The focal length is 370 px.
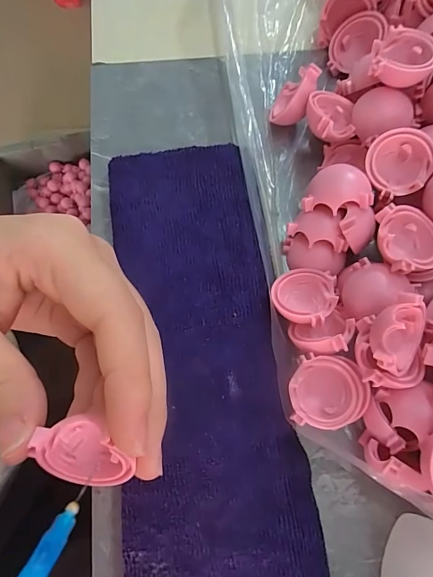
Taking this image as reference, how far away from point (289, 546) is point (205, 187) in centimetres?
17.2

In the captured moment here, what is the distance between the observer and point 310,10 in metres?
0.23

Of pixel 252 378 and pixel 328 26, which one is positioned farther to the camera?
pixel 328 26

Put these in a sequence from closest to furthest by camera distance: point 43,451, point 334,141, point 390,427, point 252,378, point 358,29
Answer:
1. point 43,451
2. point 390,427
3. point 252,378
4. point 334,141
5. point 358,29

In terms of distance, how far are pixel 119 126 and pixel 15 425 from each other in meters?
0.17

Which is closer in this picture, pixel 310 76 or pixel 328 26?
pixel 310 76

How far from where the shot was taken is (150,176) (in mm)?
196

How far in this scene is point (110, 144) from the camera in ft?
0.69

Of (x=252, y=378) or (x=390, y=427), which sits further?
(x=252, y=378)

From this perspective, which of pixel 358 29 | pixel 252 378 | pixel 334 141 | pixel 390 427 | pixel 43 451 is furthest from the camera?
pixel 358 29

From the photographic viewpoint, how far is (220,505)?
15.3 centimetres

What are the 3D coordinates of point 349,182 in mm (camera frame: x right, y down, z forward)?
(60, -47, 169)

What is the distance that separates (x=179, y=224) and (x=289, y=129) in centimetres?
8.4

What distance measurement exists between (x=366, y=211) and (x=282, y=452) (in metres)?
0.12

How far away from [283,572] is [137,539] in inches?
2.46

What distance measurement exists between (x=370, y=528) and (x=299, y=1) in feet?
0.95

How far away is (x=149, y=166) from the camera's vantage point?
0.20 metres

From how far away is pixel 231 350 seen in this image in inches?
6.73

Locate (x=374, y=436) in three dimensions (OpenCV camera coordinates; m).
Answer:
(0.067, 0.063, 0.151)

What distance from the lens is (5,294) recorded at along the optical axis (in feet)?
0.42

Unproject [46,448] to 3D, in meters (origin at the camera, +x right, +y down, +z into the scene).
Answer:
(-0.052, 0.050, 0.111)

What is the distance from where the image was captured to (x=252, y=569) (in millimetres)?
147

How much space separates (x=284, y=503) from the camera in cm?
15.3
